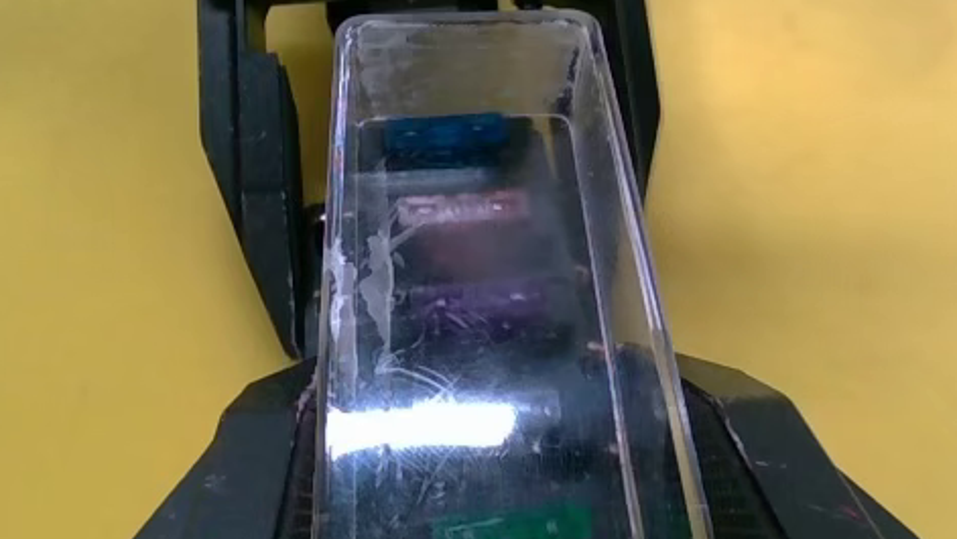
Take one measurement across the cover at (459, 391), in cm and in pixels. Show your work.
Actual size ≈ 4.0 cm
Edge pixels: (320, 395), (679, 386)
Apparent size = √((679 − 320)² + (395 − 386)²) = 359 px
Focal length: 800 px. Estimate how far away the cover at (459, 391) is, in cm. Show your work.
Distance = focal length × actual size ÷ apparent size = 800 × 4.0 ÷ 359 = 8.9 cm
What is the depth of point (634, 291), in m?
0.098
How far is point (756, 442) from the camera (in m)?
0.074
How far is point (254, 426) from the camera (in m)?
0.081
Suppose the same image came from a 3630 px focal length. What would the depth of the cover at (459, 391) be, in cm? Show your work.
Distance = focal length × actual size ÷ apparent size = 3630 × 4.0 ÷ 359 = 40.4 cm
